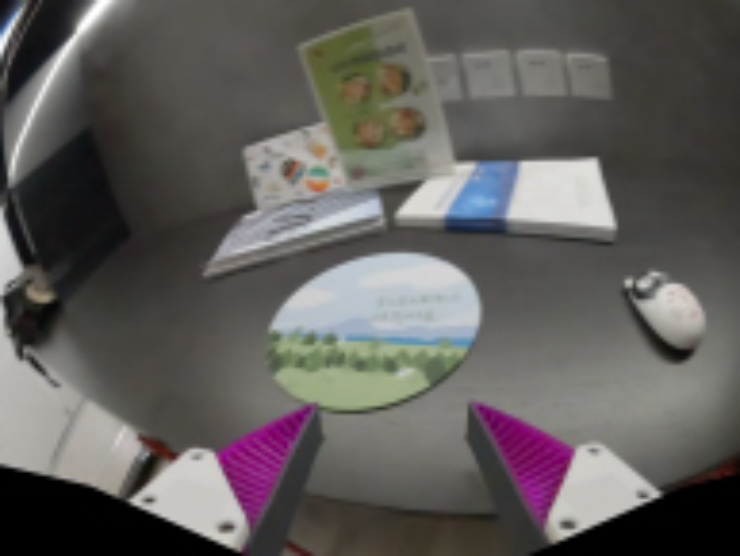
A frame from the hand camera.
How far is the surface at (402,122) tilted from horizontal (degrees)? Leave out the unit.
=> 89
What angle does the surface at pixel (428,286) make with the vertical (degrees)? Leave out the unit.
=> 89
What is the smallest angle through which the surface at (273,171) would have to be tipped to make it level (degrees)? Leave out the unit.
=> 74
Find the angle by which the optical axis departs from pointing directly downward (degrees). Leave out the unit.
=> 58
